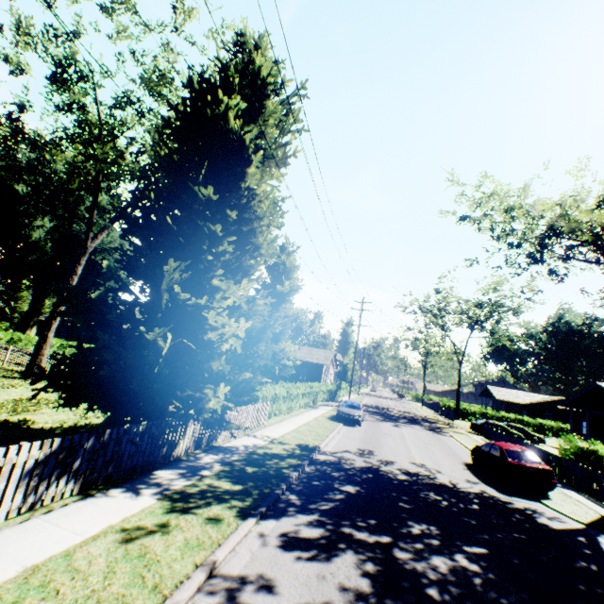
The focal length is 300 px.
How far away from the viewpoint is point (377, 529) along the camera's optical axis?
288 inches

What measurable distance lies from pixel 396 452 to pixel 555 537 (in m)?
7.85

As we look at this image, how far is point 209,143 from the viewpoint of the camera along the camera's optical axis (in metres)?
10.8

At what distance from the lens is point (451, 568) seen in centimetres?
626

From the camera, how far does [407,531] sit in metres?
7.50

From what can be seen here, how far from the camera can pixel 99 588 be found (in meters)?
4.08

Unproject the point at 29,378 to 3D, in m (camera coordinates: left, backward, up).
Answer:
(15.57, -17.27, -4.40)

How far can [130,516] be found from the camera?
5.83 metres

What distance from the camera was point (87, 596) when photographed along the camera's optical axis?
391 centimetres

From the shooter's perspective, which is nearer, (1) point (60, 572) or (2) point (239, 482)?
(1) point (60, 572)

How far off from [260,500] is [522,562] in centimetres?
630

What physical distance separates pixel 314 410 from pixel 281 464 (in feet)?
55.0

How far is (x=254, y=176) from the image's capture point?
1071cm

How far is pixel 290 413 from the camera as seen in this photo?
2267cm

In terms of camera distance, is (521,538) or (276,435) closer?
(521,538)

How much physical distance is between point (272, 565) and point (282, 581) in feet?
1.34

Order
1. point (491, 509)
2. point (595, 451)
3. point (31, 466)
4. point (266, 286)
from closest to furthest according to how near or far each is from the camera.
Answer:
point (31, 466)
point (491, 509)
point (595, 451)
point (266, 286)

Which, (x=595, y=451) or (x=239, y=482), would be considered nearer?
(x=239, y=482)

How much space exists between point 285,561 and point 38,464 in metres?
4.88

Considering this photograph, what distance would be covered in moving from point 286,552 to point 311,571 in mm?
631

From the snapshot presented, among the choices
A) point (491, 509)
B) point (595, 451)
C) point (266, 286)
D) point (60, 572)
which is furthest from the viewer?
point (266, 286)

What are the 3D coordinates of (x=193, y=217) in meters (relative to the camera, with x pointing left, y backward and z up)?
(3.16, -8.83, 2.47)

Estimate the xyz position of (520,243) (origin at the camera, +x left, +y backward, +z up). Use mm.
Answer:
(-13293, -18375, 3531)
